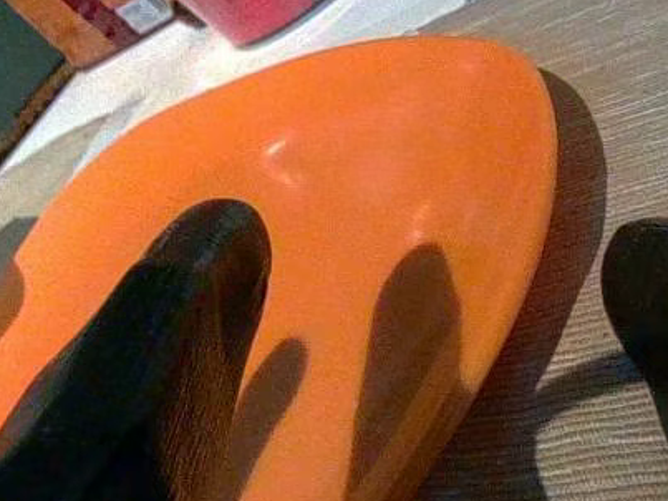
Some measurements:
Prompt: Given point <572, 148> and point <567, 483>, return the one farther from the camera.
Response: Point <572, 148> lies farther out.

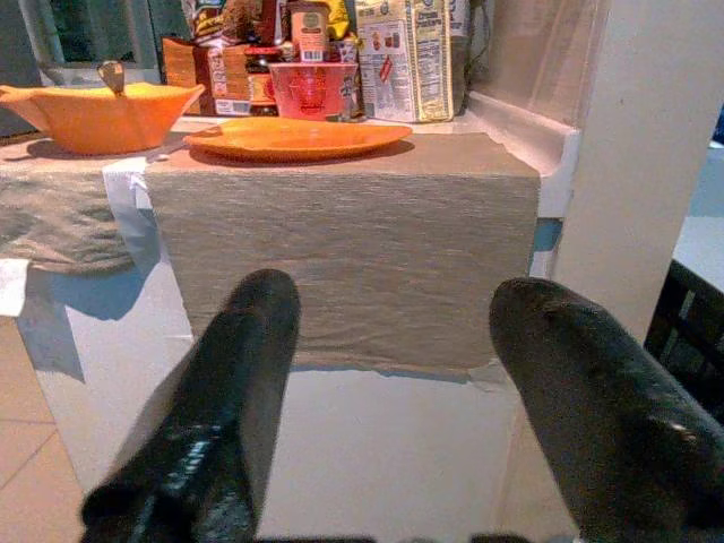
Prompt: Given point <648, 220> and point <371, 484>, return the one farther from the camera.
Response: Point <371, 484> lies farther out.

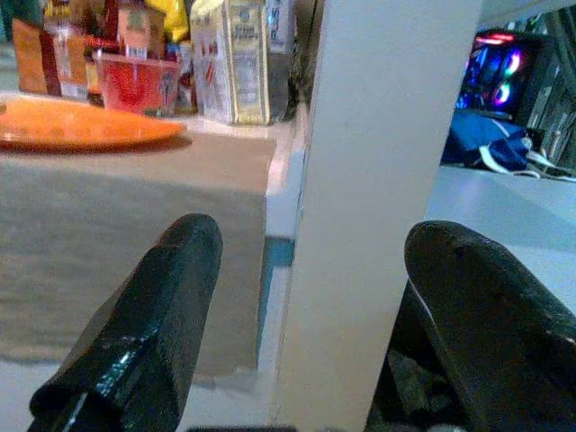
Prompt: Given point <544, 157> and point <57, 320>, return the one farther from the camera.
Response: Point <544, 157> lies farther out.

